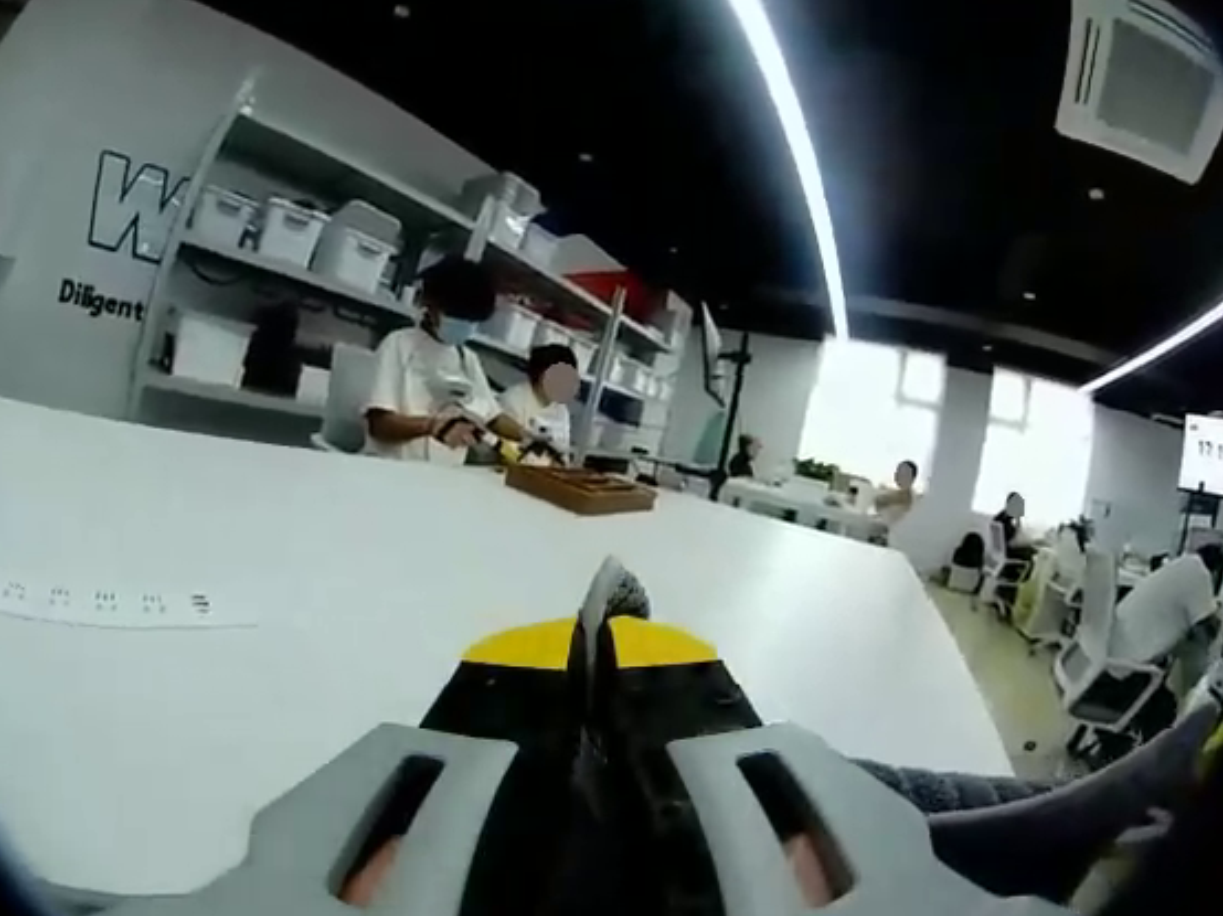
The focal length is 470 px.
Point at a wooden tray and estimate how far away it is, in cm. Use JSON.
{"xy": [588, 493], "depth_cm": 100.2}
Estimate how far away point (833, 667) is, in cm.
41.1
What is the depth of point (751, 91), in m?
1.992
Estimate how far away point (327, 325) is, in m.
2.384
